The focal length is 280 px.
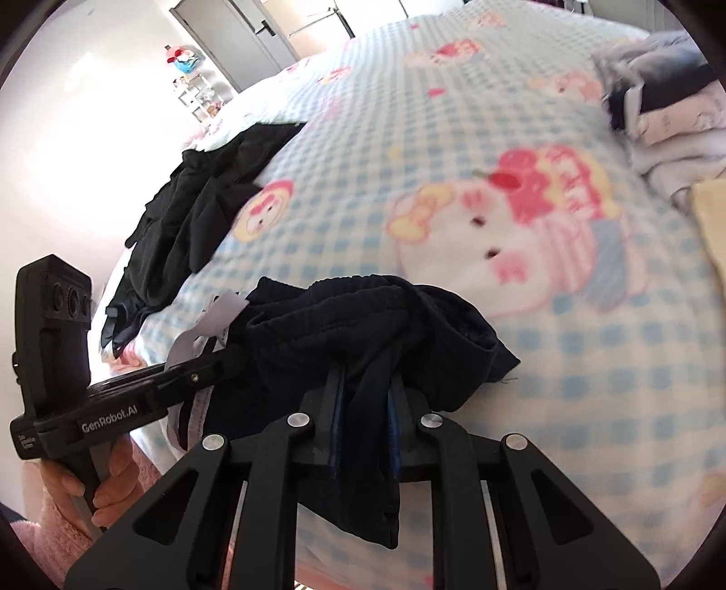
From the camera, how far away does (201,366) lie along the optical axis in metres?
0.14

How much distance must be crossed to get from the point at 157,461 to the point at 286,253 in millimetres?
301

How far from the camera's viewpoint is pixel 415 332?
0.369ft

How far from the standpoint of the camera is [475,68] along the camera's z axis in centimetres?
38.2

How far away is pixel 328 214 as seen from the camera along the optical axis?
0.30 m

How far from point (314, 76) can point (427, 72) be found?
0.50m

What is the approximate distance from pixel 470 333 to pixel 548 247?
11.9cm

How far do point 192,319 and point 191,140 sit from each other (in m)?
2.66

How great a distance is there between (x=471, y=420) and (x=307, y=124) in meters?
0.61

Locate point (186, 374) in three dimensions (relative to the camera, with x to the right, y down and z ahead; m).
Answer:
(-0.095, 0.043, 0.125)

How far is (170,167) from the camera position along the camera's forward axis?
74.02 inches

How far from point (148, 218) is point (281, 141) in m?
0.46

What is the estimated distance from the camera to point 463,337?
0.11 m

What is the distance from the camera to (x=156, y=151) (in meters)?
1.72

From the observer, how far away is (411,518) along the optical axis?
123 mm

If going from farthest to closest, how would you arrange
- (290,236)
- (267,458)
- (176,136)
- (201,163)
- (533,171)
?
(176,136), (201,163), (290,236), (533,171), (267,458)

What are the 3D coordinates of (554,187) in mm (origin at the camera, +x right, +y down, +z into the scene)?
(179, -100, 198)

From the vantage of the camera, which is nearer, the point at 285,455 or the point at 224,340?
the point at 285,455

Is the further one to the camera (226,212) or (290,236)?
(226,212)

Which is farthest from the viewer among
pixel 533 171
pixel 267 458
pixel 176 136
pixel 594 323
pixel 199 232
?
pixel 176 136

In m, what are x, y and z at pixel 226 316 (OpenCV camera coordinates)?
(-0.084, 0.013, 0.160)

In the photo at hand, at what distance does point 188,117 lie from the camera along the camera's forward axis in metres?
1.90

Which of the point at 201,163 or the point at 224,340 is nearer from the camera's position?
the point at 224,340
